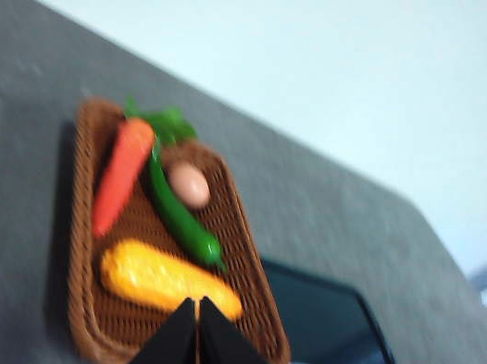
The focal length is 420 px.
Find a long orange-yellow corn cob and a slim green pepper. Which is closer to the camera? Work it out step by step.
Long orange-yellow corn cob: pixel (169, 279), depth ≈ 34.9 cm
Slim green pepper: pixel (179, 218), depth ≈ 44.1 cm
Compare the depths: 34.9 < 44.1
Closer: long orange-yellow corn cob
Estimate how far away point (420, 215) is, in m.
1.14
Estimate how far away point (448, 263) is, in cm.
101.1
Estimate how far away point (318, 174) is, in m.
0.89
